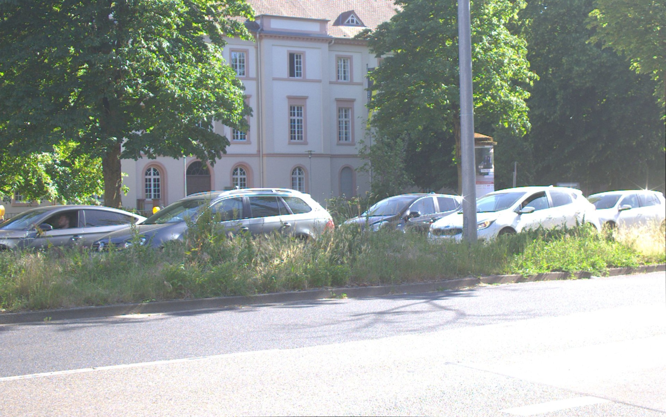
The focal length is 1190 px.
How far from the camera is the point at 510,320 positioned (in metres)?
14.0

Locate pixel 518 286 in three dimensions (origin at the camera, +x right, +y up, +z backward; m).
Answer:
(2.97, -1.29, -18.81)

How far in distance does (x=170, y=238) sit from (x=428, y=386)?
32.3ft

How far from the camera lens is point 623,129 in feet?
189

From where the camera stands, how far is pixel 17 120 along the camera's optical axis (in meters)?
35.6

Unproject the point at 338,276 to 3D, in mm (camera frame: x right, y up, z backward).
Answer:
(105, -1023, -16978)

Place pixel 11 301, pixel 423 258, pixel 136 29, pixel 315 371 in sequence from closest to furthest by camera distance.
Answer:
pixel 315 371 → pixel 11 301 → pixel 423 258 → pixel 136 29

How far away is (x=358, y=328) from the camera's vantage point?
13.5 m

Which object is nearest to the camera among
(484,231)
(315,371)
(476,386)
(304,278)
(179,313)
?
(476,386)

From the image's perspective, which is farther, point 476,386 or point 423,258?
point 423,258

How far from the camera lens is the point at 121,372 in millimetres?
10179

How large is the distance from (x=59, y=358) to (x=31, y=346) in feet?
3.11

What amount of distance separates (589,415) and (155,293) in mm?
7826

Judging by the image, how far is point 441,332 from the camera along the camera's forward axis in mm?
13076

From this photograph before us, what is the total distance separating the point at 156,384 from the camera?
9596 mm

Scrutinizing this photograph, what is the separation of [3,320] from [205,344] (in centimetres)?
288

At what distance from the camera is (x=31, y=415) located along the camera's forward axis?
8.20m

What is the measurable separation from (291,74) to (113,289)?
213ft

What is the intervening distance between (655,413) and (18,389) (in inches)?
189

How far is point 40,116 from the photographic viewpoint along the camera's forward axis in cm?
3417

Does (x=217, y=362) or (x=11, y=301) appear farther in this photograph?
(x=11, y=301)

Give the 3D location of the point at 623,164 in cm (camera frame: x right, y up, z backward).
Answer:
(1416, 190, -5744)

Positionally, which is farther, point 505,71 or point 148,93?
point 505,71
